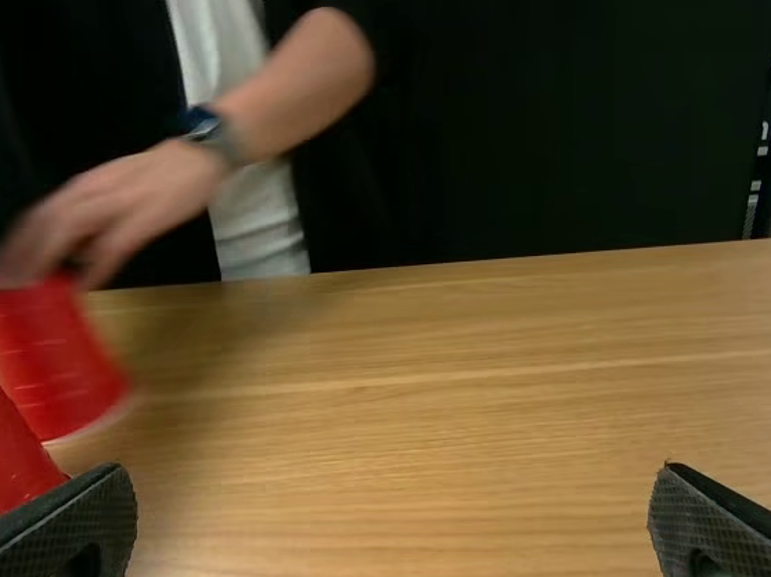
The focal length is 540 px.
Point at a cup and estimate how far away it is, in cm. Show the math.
Location: (58, 374)
Endpoints: (13, 289), (89, 425)
Size in pixels = √((89 − 13)² + (425 − 289)²) = 156 px
Actual size ≈ 10.4 cm
Depth = focal length × actual size ÷ size in pixels = 540 × 10.4 ÷ 156 = 36.0 cm
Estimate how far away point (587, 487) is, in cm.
30.7
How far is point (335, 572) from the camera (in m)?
0.272
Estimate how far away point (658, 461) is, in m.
0.320
